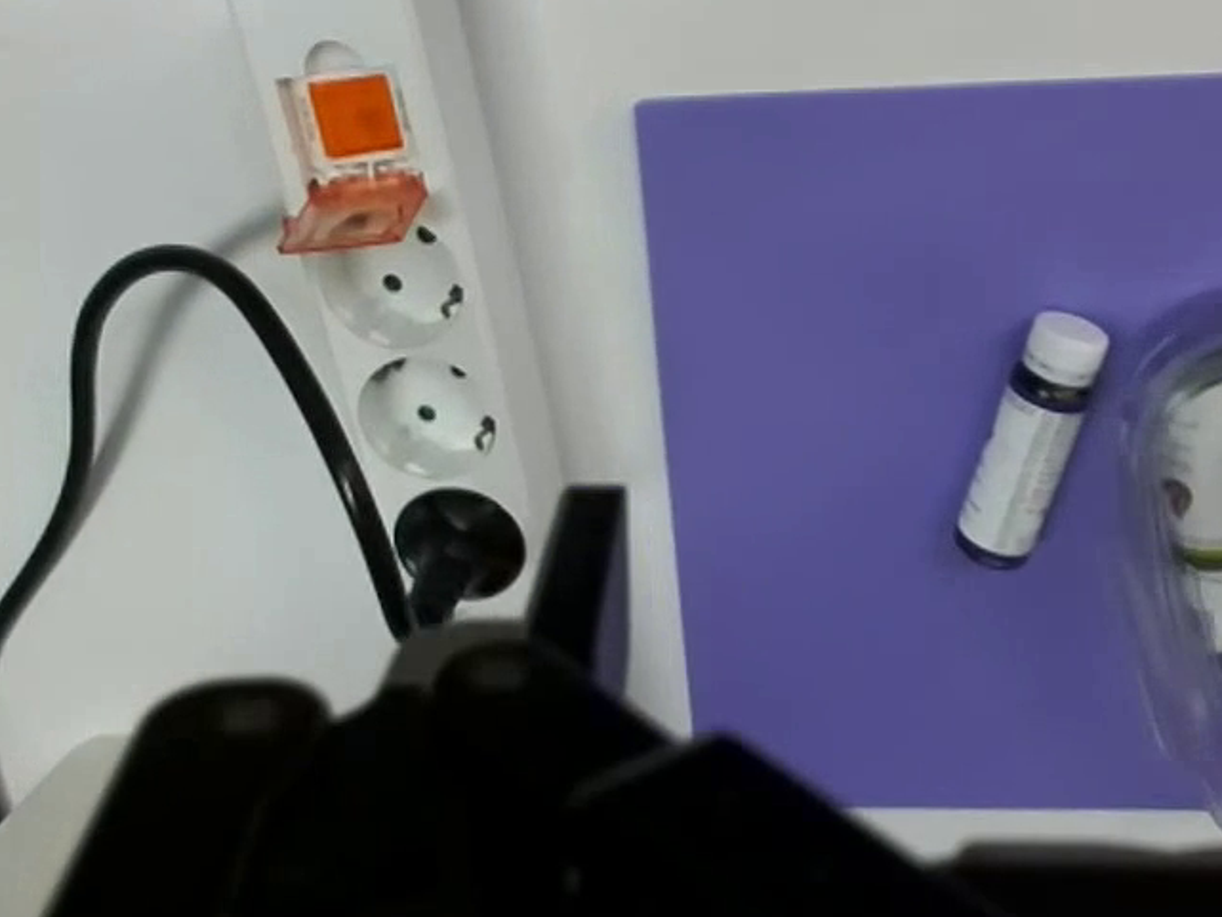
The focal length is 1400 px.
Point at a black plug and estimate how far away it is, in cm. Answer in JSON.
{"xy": [460, 540], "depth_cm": 43.0}
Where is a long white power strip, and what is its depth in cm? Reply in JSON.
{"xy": [479, 191], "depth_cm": 39.9}
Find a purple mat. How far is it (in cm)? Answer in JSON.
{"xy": [837, 264], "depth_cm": 42.2}
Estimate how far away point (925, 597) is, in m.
0.47
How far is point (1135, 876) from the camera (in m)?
0.10
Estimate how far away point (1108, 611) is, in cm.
46.3
